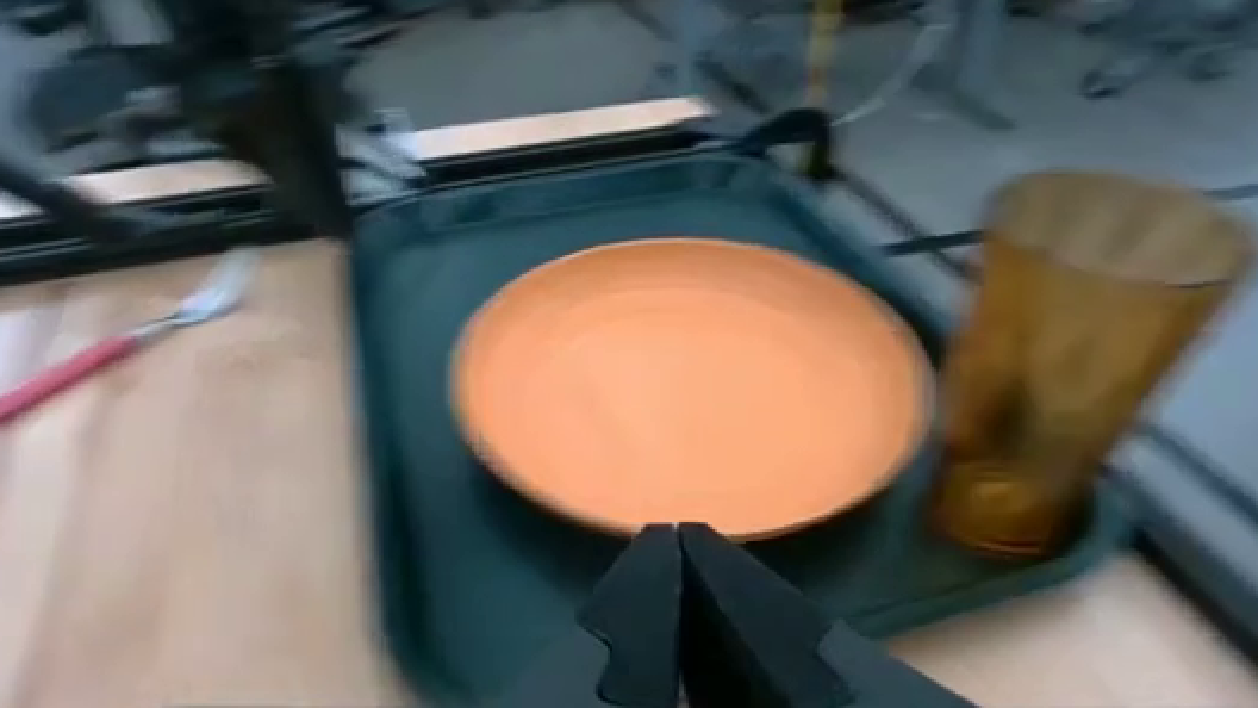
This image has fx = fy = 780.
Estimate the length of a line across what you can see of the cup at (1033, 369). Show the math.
Actual span ~ 16.2 cm
Edges: (935, 519), (1155, 184)
Span in the image = sqrt((1155 - 935)**2 + (519 - 184)**2) = 401 px
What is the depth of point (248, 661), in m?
0.319
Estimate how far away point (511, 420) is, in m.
0.398
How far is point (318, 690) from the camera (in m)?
0.309
